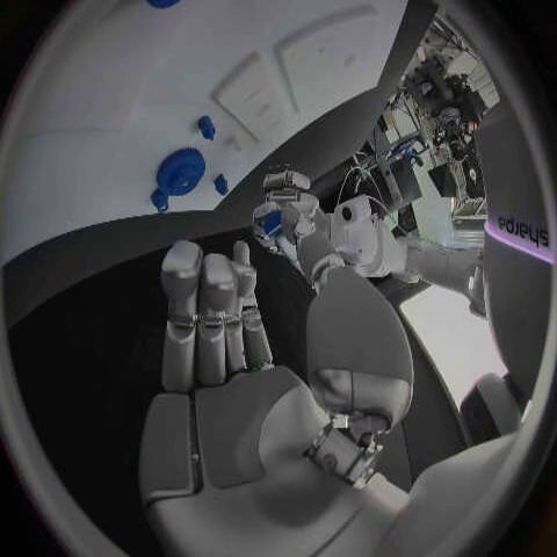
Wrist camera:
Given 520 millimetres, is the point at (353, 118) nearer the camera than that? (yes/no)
yes
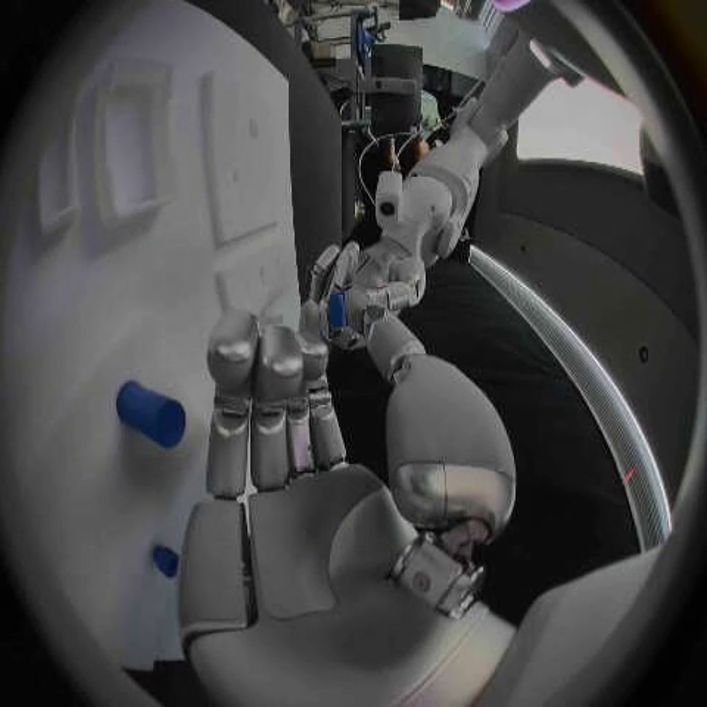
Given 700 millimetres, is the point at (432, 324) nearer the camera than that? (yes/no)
no
